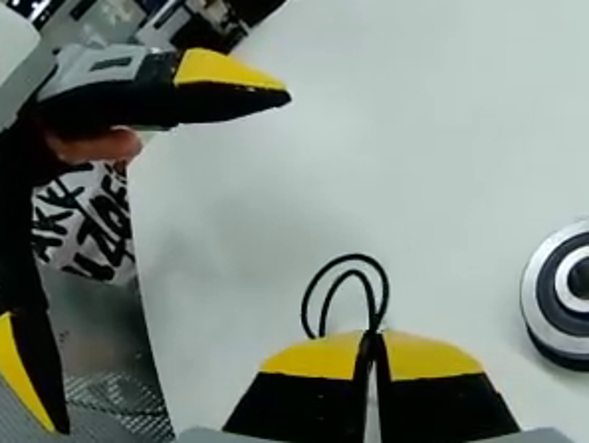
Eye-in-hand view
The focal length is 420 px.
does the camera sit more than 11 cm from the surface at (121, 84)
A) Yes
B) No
A) Yes
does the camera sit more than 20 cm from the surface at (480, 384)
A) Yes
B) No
B) No
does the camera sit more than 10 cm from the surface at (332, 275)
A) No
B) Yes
B) Yes
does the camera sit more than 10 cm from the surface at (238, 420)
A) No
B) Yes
A) No
